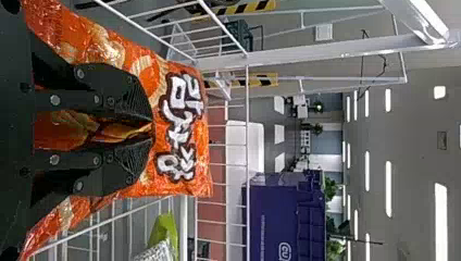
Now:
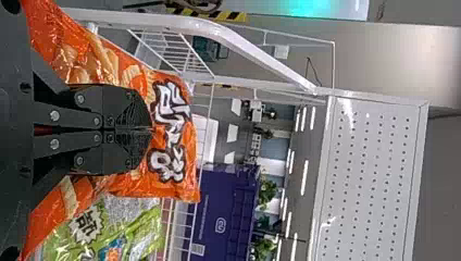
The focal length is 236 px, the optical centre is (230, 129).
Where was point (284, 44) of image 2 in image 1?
[326, 21]
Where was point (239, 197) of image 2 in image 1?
[304, 215]
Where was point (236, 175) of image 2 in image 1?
[296, 188]
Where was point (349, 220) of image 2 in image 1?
out of view
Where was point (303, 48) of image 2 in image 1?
[351, 21]
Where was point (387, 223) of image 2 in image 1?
out of view
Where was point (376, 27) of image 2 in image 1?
out of view
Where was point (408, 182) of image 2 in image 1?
out of view
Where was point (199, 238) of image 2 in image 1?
out of view
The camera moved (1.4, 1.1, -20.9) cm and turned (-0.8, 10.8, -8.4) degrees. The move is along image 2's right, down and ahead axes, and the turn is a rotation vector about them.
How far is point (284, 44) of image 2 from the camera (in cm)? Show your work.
Match in image 1: (326, 21)
Lens distortion: small
With the camera's turn undone = (326, 21) rotated by (0.8, -10.8, 8.4) degrees = (292, 35)
Disparity in y = 35 − 44 = -9 px, too small to triangulate
Estimated depth ≈ 205.3 cm
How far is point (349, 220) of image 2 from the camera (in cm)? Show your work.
Match in image 1: out of view, so can't triangulate
Estimated depth ≈ 47.5 cm
